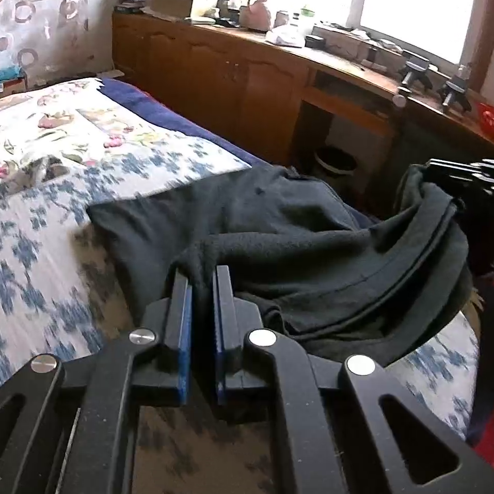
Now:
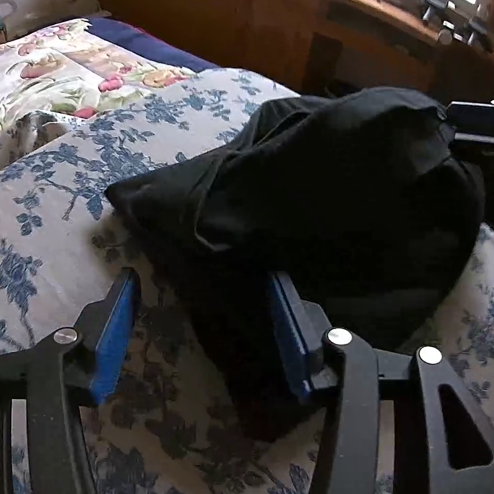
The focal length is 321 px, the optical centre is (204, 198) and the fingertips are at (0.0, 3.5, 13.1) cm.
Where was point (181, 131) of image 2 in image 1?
[142, 179]
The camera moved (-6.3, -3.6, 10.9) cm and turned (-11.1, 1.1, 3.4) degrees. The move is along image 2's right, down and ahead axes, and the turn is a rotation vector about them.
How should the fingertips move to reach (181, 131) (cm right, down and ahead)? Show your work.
Same point in image 1: (142, 179)
Lens distortion: small
Corrected for the turn = (142, 179) rotated by (11.1, -1.1, -3.4) degrees = (131, 119)
Disparity in x = 131 - 181 = -50 px
Pixels from centre = 131 - 204 = -73 px
Depth = (focal length * move right - pixels from centre * move ahead) / disparity = (321 * (-6.3) - (-73) * 10.9) / (-50) = (-2022.3 - (-795.7)) / (-50) = -1226.6 / (-50) = 24.5 cm
Right of the camera = (x - centre x) * depth / focal length = (181 - 204) * 24.5 / 321 = -1.8 cm
Down from the camera = (y - centre y) * depth / focal length = (131 - 198) * 24.5 / 321 = -5.1 cm
From the fingertips = (right, down, depth) - fingertips = (-1.8, -5.1, 24.5) - (0.0, 3.5, 13.1) = (-1.8, -8.6, 11.4) cm
Is that point where the fingertips would close? no
